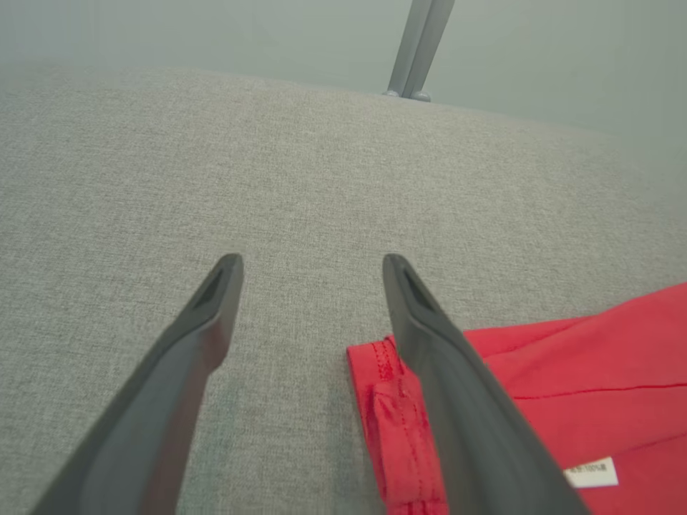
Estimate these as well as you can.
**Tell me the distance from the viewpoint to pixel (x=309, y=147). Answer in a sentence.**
From the viewpoint of this photo, pixel (x=309, y=147) is 10.8 inches away.

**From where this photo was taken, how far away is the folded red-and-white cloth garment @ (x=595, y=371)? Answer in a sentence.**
The distance from the camera to the folded red-and-white cloth garment @ (x=595, y=371) comes out to 7.1 inches.

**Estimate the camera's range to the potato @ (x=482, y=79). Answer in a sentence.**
I don't see any potato in this image.

